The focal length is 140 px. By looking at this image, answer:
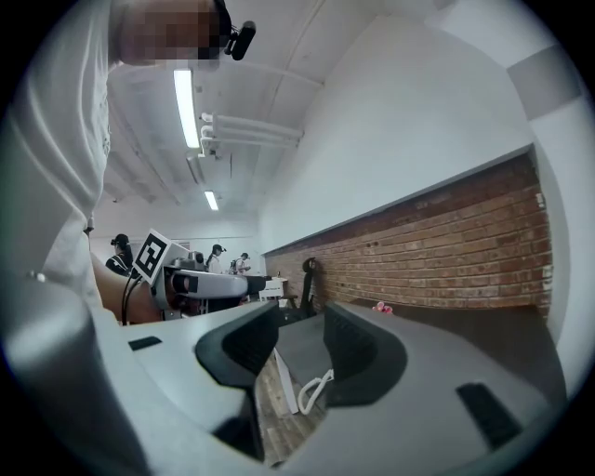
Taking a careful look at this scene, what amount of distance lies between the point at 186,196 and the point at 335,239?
479.7 centimetres

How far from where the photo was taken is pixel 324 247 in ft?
5.300

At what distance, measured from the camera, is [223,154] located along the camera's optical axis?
2118mm

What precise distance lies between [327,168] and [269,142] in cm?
108.5

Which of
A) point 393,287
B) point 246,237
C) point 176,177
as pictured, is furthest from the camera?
point 246,237

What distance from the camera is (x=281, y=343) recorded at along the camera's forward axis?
59.8 centimetres

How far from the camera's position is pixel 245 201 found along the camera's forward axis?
14.077 feet

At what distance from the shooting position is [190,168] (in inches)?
75.25

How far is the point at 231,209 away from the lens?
4.650m

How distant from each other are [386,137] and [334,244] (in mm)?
1073

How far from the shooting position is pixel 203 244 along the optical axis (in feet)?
13.558

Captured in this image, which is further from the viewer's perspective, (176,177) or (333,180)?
(176,177)

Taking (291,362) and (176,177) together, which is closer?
(291,362)

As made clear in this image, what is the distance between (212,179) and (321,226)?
8.813 ft

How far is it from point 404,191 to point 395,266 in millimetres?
510

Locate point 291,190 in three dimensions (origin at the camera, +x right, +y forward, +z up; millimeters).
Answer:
(-160, 2093, 683)

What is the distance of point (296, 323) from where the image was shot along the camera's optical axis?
0.811 metres

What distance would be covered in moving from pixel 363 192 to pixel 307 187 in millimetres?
867

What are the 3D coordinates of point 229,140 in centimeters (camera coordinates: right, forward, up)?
(-96.4, 153.0, 124.2)

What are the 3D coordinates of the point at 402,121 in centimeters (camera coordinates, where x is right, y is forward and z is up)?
(59.6, 58.7, 67.4)

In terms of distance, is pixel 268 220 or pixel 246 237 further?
pixel 246 237

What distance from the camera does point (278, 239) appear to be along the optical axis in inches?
108.90

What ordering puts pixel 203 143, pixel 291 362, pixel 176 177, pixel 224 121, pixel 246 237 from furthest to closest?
pixel 246 237, pixel 176 177, pixel 203 143, pixel 224 121, pixel 291 362
